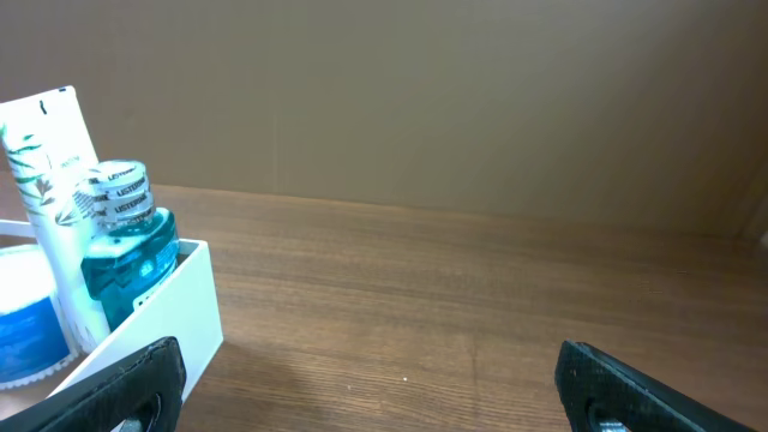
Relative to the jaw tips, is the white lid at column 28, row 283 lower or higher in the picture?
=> higher
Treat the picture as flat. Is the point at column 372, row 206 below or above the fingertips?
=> above
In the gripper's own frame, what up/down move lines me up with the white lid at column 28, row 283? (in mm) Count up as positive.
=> -89
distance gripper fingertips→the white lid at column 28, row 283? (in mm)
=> 312
